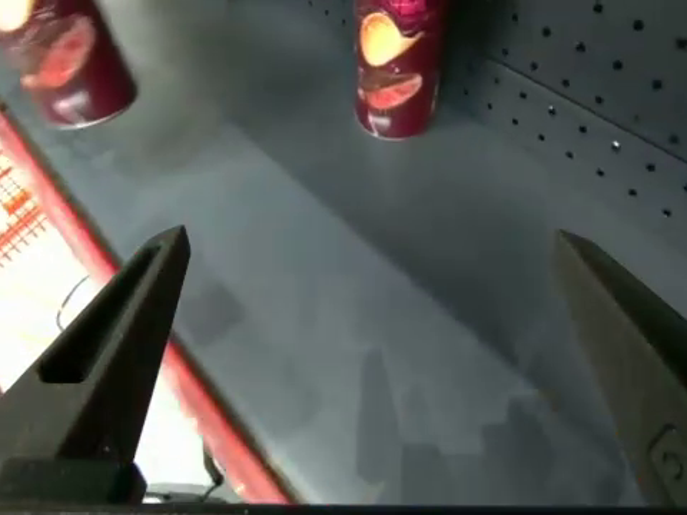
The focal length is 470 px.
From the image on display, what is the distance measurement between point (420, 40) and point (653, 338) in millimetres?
272

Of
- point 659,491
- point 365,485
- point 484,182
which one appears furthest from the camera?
point 484,182

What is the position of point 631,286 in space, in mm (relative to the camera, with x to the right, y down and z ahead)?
(60, 6, 98)

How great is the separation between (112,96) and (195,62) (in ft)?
0.550

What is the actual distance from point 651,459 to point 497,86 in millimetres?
343

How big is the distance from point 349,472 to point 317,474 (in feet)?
0.062

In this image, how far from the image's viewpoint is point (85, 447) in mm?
70

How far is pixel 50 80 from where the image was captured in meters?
0.287

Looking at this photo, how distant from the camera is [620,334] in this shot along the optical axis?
0.303 feet

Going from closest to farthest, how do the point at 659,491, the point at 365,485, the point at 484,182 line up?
the point at 659,491 → the point at 365,485 → the point at 484,182

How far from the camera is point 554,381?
0.293 meters

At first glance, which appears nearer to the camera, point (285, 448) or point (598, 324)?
point (598, 324)

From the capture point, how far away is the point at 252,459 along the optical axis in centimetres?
27.6

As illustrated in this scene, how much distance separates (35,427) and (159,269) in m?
0.041

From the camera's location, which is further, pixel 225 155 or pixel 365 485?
pixel 225 155

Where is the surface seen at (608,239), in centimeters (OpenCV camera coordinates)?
(19.3, -1.3, 34.3)

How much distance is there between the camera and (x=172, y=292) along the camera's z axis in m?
0.110

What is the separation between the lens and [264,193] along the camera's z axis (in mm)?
377

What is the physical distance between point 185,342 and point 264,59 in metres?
0.290

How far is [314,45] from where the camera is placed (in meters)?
0.469

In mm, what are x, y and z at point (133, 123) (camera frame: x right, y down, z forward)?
(-191, -122, 421)

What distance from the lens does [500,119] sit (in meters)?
0.387

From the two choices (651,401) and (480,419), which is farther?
(480,419)
